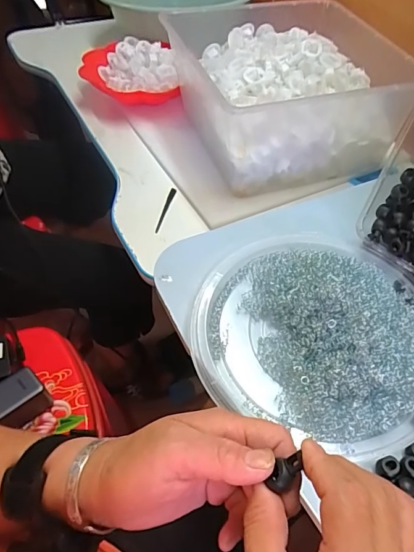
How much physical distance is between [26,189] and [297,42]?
2.171ft

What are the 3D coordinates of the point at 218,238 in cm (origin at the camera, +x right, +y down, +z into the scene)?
(1.4, -4.0, 45.8)

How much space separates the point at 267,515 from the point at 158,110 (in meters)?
0.716

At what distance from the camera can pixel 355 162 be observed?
0.611 metres

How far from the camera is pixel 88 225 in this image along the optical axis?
1052mm

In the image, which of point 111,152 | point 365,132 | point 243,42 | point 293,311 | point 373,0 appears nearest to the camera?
point 293,311

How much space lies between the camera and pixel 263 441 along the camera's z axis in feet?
0.768

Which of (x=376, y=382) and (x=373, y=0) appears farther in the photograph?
(x=373, y=0)

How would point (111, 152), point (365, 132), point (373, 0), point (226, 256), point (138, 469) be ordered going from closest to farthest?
1. point (138, 469)
2. point (226, 256)
3. point (365, 132)
4. point (111, 152)
5. point (373, 0)

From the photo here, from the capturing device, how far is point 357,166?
618mm

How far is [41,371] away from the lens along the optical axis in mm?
684

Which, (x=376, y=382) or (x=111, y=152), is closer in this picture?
(x=376, y=382)

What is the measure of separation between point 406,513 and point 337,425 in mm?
126

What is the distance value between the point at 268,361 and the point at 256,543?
175mm

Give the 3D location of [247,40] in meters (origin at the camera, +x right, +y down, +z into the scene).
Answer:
(0.065, -0.358, 0.662)

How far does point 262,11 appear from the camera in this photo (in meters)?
0.697

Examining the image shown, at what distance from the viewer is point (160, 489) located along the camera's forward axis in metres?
0.217

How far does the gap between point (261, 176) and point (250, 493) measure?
1.500 ft

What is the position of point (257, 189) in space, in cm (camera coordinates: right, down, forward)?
(7.6, -12.4, 61.0)

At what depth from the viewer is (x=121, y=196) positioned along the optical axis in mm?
637

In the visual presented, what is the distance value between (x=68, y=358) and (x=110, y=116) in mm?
453

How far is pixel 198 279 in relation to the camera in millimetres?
421

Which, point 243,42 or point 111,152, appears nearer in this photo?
point 243,42
